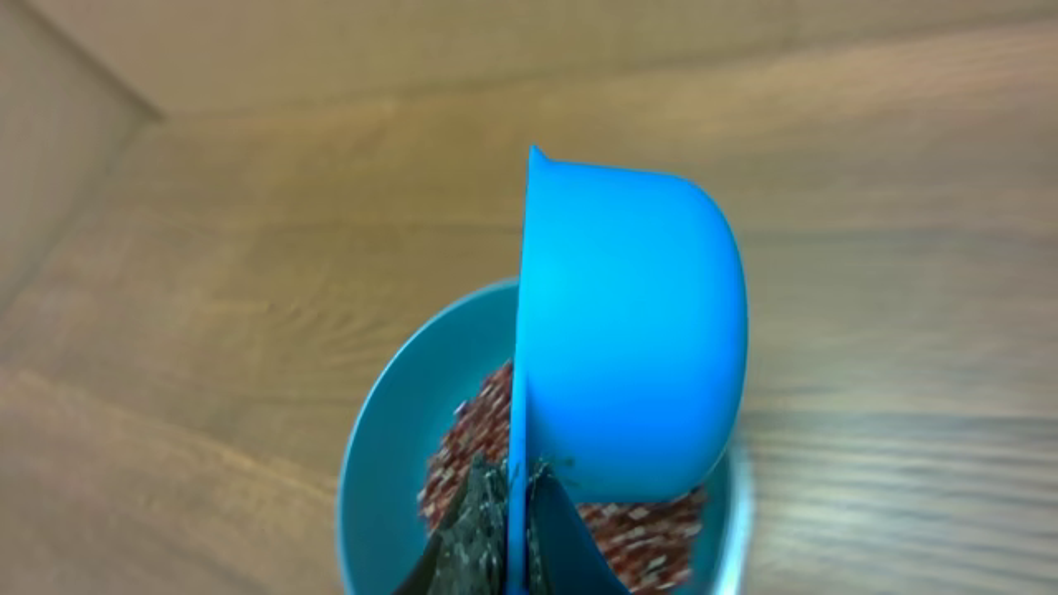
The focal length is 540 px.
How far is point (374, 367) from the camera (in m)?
0.40
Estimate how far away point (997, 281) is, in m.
0.27
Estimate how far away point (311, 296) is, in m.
0.46
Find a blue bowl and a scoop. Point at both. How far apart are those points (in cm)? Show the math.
Blue bowl: at (460, 346), depth ≈ 27.0 cm
Scoop: at (630, 333), depth ≈ 9.6 cm
Difference in the image plane ≈ 5.5 cm
Depth difference = 27.0 - 9.6 = 17.4 cm
Distance = sqrt(difference in the image plane^2 + depth difference^2) = sqrt(5.5^2 + 17.4^2) = 18.2 cm
